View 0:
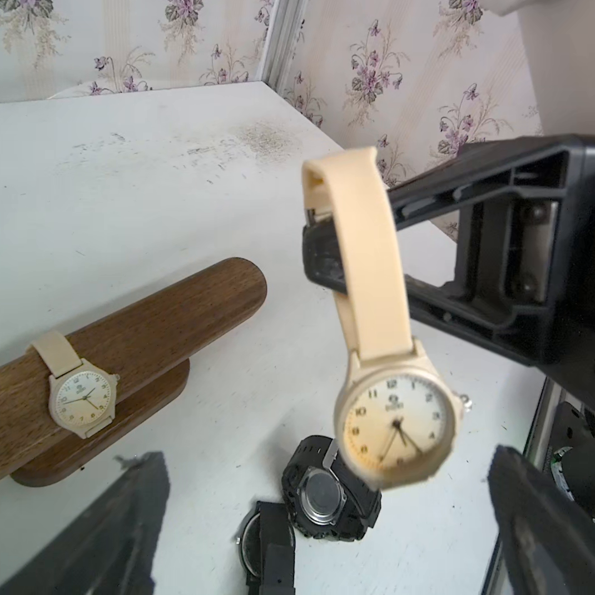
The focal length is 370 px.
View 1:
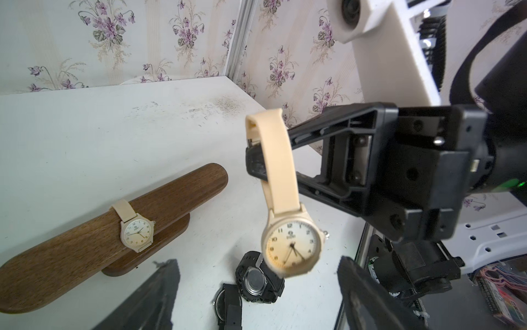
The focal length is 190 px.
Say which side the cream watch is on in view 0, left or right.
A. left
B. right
A

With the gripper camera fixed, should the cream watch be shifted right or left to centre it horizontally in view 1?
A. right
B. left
A

